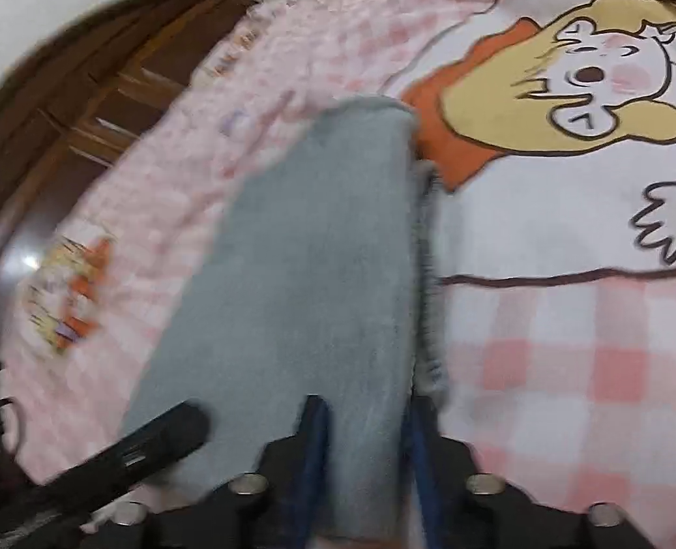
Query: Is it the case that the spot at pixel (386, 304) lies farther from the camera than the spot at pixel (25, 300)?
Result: No
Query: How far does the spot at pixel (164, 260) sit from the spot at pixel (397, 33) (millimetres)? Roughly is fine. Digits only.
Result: 359
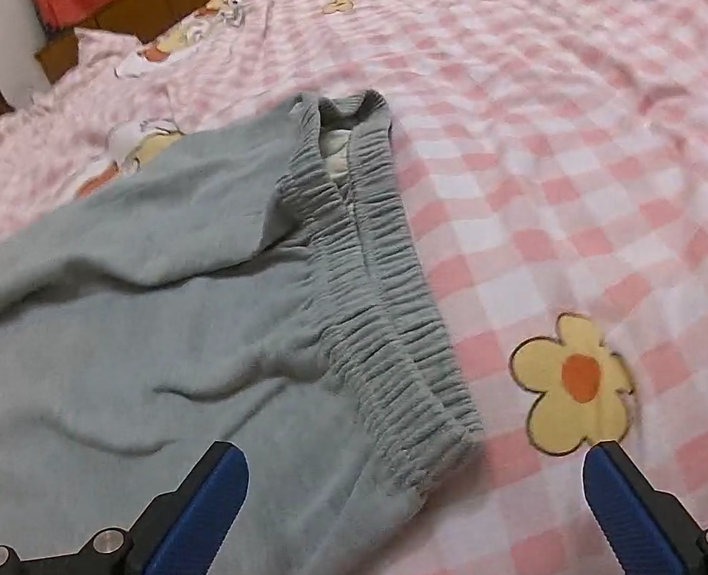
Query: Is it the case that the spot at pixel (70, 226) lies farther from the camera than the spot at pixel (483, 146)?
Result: Yes
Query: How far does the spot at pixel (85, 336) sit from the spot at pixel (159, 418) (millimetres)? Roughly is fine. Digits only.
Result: 83
